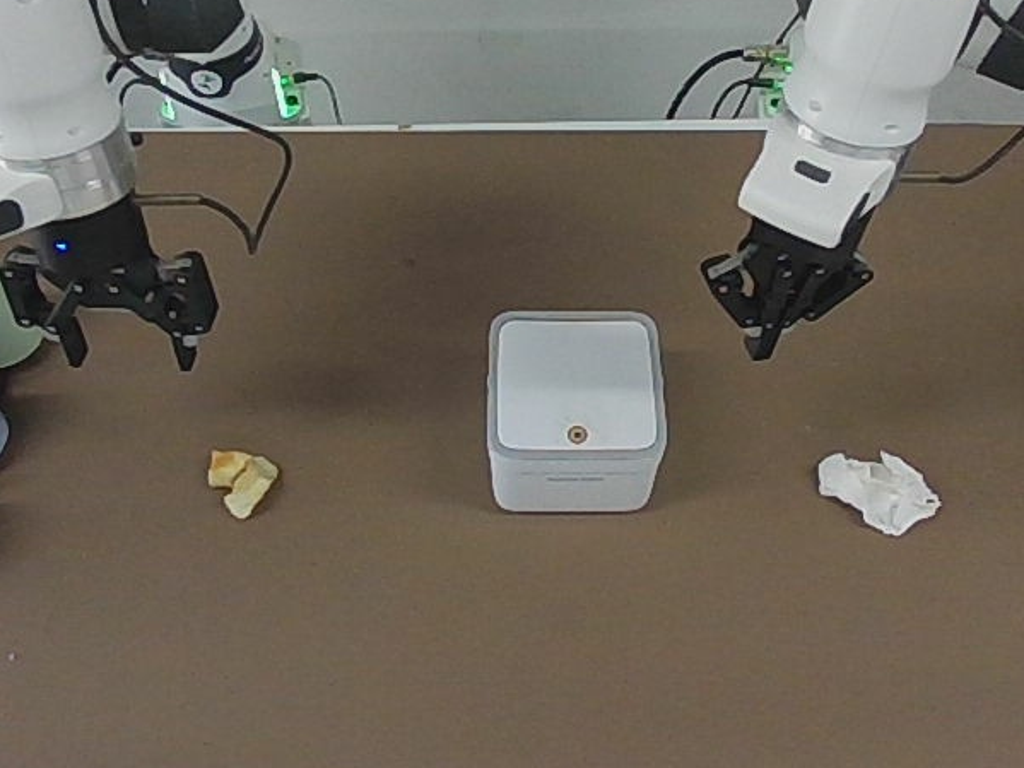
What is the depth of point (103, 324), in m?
1.07
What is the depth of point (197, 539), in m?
0.93
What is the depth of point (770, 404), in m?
1.03
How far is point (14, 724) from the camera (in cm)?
83.9
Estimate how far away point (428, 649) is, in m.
0.88
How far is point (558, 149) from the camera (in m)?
1.23
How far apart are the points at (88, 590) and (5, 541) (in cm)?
9.5
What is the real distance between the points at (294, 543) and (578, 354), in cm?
30.3
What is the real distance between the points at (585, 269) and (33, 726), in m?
0.66
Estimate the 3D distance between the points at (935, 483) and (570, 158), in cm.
53.9
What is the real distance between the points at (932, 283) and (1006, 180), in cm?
19.3
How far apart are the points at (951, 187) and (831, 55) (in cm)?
67.4
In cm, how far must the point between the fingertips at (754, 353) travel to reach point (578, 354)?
16.7
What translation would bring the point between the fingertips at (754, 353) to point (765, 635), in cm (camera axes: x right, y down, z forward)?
2.6, 24.2, 8.7
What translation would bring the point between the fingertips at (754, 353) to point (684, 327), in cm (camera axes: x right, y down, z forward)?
-1.8, -2.1, 27.1
